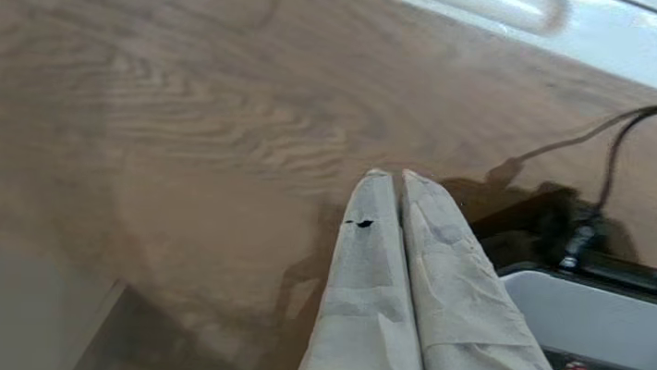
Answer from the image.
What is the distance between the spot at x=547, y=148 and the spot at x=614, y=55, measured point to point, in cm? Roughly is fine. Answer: ~14 cm.
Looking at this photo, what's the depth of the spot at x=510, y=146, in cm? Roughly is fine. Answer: ~82 cm.
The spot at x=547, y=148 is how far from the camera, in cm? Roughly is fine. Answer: ~82 cm.
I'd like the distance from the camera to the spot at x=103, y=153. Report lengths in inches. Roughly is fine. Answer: ~35 in.
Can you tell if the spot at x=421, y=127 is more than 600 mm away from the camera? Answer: Yes.
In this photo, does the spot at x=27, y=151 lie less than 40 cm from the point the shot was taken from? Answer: No.
